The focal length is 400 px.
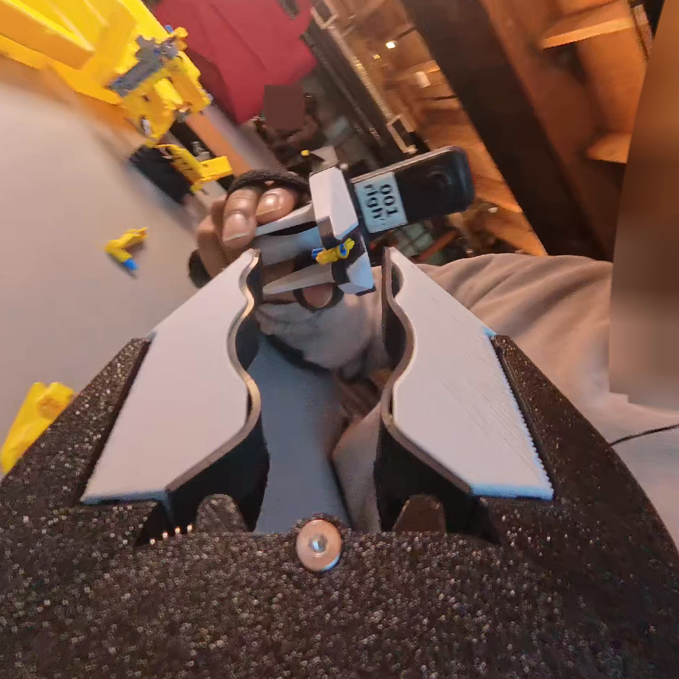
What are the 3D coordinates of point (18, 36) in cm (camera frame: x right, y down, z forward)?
(-24.9, -23.5, 27.6)

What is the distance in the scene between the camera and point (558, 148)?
3.905 metres

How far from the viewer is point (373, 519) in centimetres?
30.4

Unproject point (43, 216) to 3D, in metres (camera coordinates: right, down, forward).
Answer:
(-0.180, -0.075, 0.229)

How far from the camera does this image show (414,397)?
3.19 inches

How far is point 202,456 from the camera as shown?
0.069m

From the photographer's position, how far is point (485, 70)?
3565mm

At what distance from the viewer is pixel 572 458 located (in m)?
0.071

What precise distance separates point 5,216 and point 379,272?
324 millimetres

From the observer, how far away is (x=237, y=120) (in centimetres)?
95.1

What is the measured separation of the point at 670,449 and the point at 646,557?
231 millimetres

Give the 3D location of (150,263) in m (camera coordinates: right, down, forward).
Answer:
(-0.148, -0.061, 0.301)

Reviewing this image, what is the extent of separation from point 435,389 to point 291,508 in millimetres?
209

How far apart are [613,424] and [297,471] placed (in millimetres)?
208

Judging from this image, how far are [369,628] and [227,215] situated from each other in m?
0.176

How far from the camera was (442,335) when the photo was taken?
0.096 meters

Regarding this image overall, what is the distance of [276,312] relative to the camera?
0.349 meters
